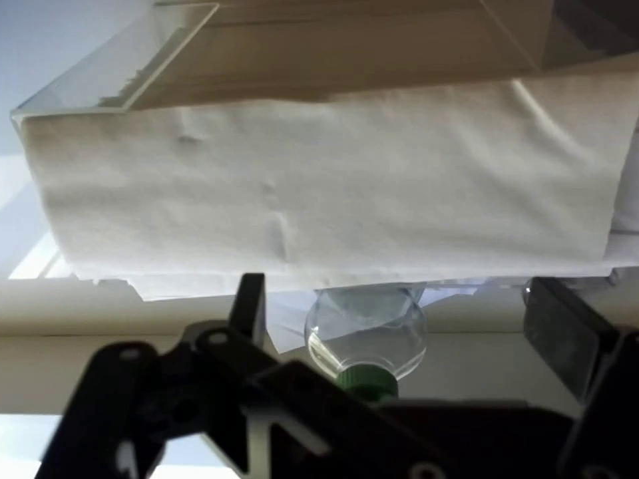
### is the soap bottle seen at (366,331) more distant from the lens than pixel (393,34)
No

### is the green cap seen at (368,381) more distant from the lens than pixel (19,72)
No

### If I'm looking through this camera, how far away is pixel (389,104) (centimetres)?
17.6 centimetres

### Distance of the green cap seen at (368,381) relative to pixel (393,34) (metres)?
0.195 metres

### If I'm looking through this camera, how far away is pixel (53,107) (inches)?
8.0 inches

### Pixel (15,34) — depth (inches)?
13.5 inches

